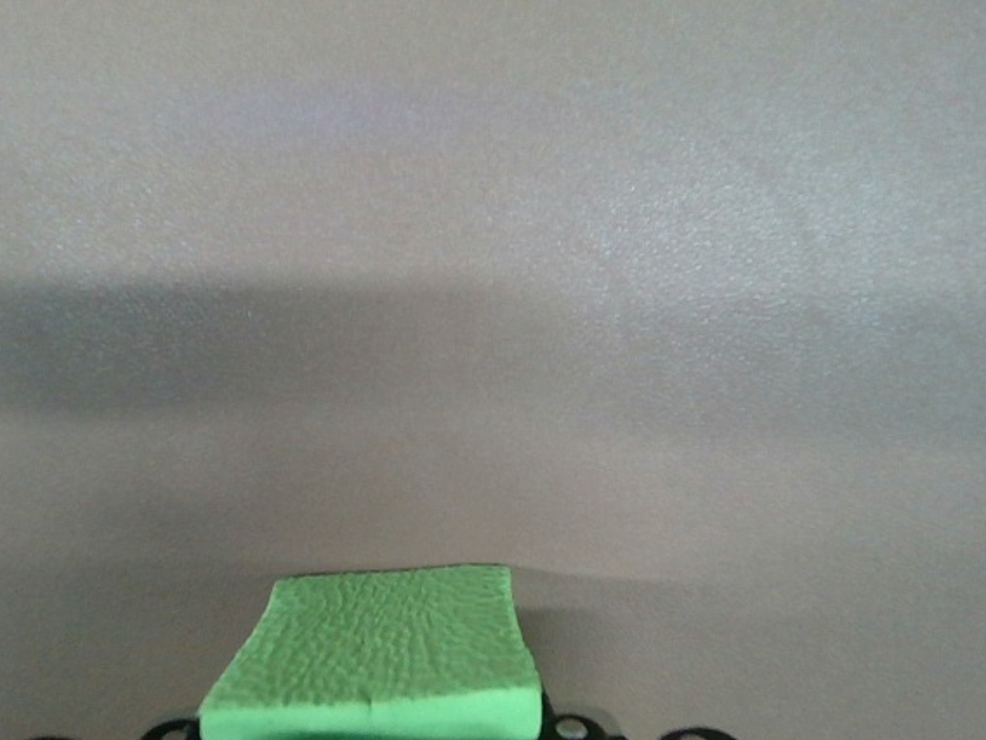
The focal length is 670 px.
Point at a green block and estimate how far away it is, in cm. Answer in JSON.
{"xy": [379, 704], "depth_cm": 11.0}
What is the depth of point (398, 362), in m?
0.15
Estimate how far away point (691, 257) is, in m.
0.15
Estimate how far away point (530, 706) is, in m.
0.11
